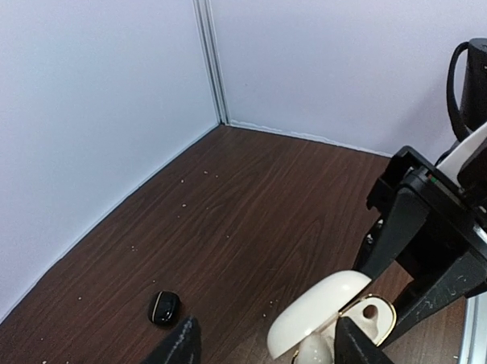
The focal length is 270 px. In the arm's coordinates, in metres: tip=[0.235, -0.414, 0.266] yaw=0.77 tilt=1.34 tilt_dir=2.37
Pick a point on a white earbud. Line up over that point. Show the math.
White earbud: at (314, 359)
Where the gripper would land: (270, 339)
Offset right in the image ≈ 0.018 m
Offset up in the image ≈ -0.008 m
Image right, in the arm's axes = (cos(yaw), sin(yaw)) = (cos(0.77), sin(0.77)) = (0.718, 0.696)
Image up, in the arm's axes = (-sin(yaw), cos(yaw)) = (-0.696, 0.718)
Move = offset right × image right + offset up × image up = 0.018 × (0.718, 0.696) + (-0.008) × (-0.696, 0.718) = (0.018, 0.007) m
Goal = tip + move = (0.235, -0.414) + (0.018, 0.007) = (0.253, -0.407) m
Distance to move = √(0.018² + 0.007²) = 0.019 m
Lined up before the move (within 0.02 m)? 0.019 < 0.02, so yes
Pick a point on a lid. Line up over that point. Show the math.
Lid: at (319, 304)
Where the gripper would land: (270, 339)
Offset right in the image ≈ 0.021 m
Offset up in the image ≈ 0.010 m
Image right, in the arm's axes = (cos(yaw), sin(yaw)) = (cos(0.77), sin(0.77)) = (0.718, 0.696)
Image up, in the arm's axes = (-sin(yaw), cos(yaw)) = (-0.696, 0.718)
Move = offset right × image right + offset up × image up = 0.021 × (0.718, 0.696) + 0.010 × (-0.696, 0.718) = (0.008, 0.022) m
Goal = tip + move = (0.235, -0.414) + (0.008, 0.022) = (0.243, -0.392) m
Distance to move = √(0.008² + 0.022²) = 0.023 m
Lined up before the move (within 0.02 m)? 0.023 ≥ 0.02, so no
